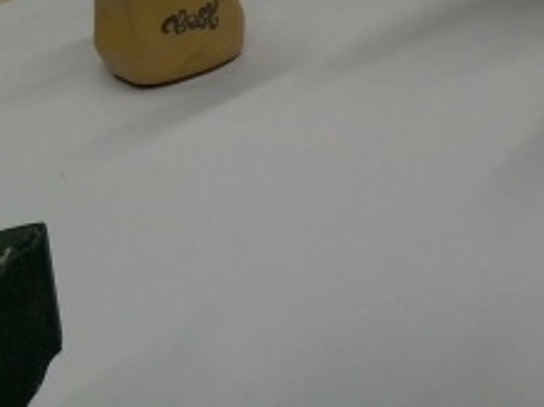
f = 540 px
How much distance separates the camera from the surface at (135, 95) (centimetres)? 29.4 cm.
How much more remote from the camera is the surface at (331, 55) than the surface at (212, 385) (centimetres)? 16.2 cm.
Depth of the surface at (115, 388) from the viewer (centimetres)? 15.9 cm.
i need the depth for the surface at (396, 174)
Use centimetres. 23.3 cm.
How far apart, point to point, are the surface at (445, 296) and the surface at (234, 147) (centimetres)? 12.0 cm.
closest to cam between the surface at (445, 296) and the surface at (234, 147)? The surface at (445, 296).
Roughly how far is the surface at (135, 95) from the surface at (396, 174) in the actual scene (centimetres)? 14.7 cm.
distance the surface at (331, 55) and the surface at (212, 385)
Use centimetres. 22.1 cm.
